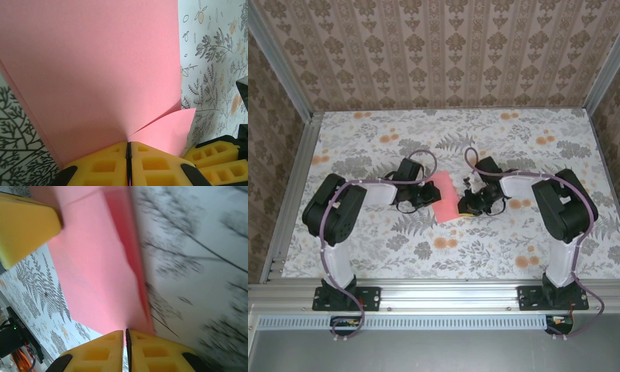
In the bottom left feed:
[request] How far should you strafe to line up with the paper at 93,275?
Options: left: 2.1 cm | right: 2.1 cm
[reply] left: 2.1 cm
[request] How far forward, along the gripper's axis, is the paper at 93,275 from the tips of the jaws?
[reply] 1.9 cm
